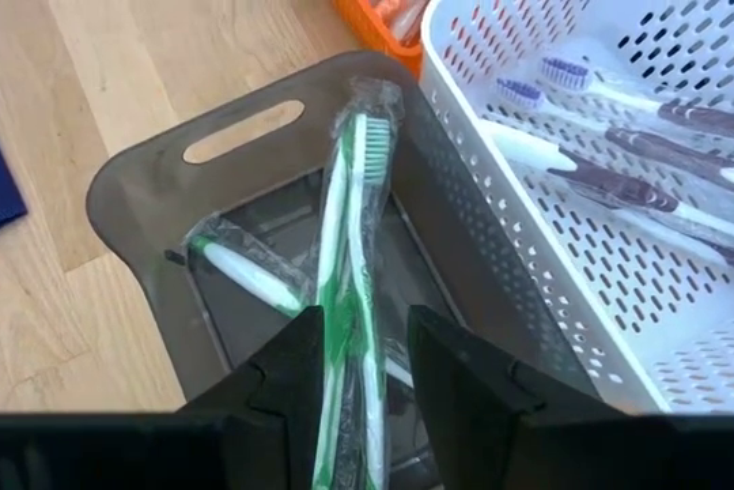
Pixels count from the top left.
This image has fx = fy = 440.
How much more forward travel do the fingers need to be level with the green toothbrush near [355, 221]?
9.2 centimetres
Along the gripper's pointing direction, how far is the fingertip plane from the grey bin near [143, 172]?
8.3 centimetres
My fingers vs the grey bin near [143, 172]: how far apart, left to right?
8.4 centimetres to the left
